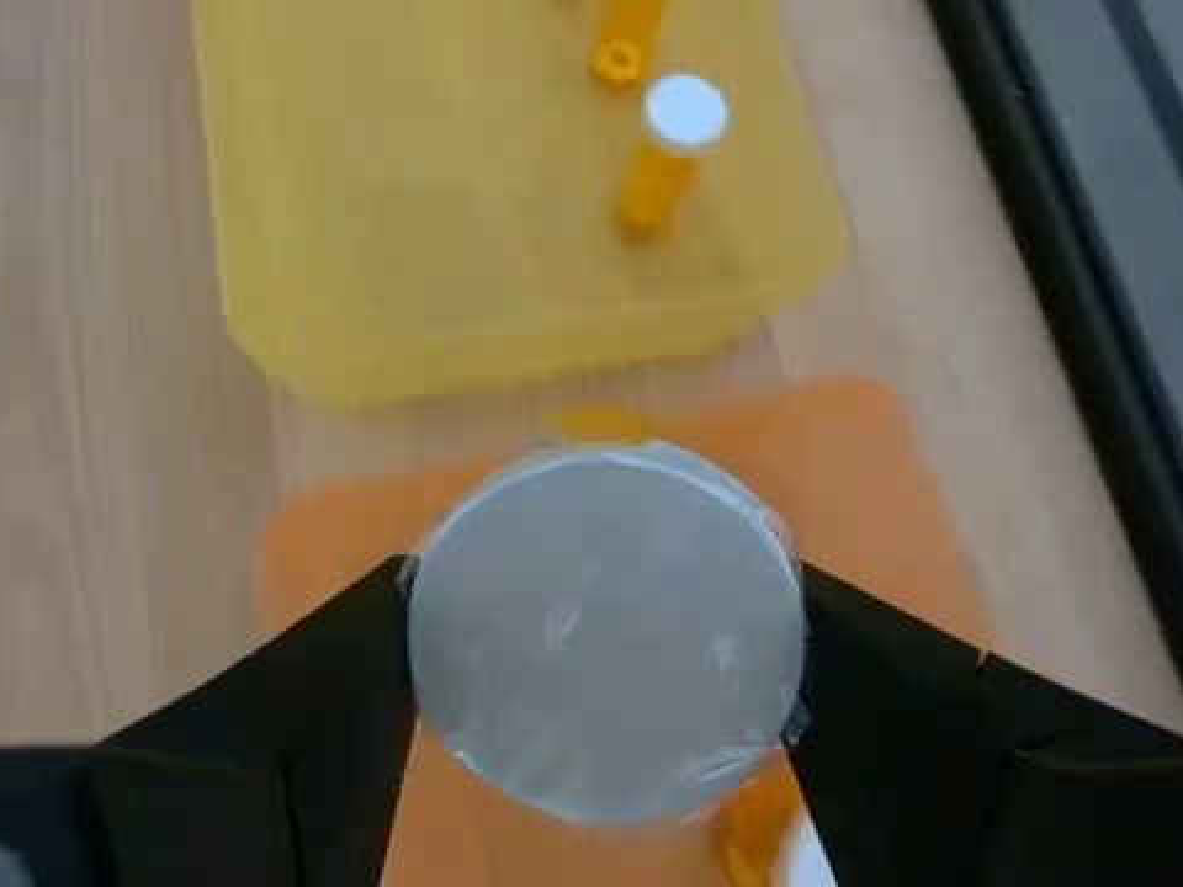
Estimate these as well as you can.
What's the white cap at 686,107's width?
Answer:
That'd be about 0.027 m.
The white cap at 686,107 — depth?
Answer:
About 0.252 m from the camera.
